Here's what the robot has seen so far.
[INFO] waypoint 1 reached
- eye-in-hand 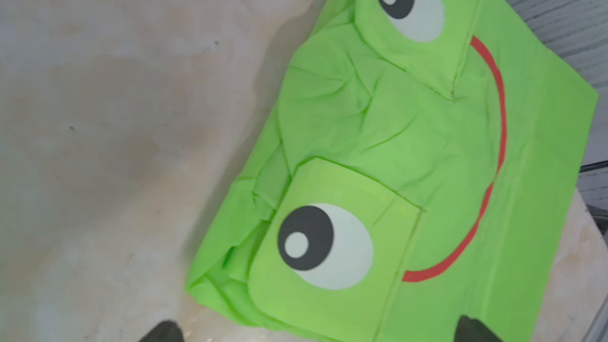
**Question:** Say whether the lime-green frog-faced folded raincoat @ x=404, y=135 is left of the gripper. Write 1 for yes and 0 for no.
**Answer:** 0

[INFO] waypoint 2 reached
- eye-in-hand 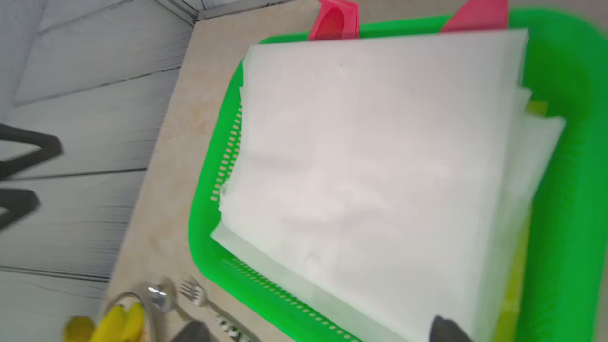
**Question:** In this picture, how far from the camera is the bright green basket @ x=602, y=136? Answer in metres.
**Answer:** 0.184 meters

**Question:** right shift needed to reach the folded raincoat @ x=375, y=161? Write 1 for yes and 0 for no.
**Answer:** 1

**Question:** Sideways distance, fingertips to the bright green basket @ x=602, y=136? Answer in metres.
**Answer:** 0.161 meters right

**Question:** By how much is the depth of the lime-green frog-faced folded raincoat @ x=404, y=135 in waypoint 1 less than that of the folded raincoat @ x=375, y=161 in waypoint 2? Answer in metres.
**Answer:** 0.061 meters

